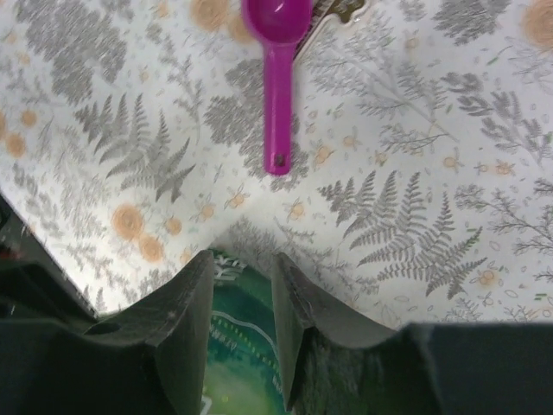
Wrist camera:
sideways offset of the scoop from fingertips:
right: 0.03 m
remaining stroke from fingertips to the scoop:
0.25 m
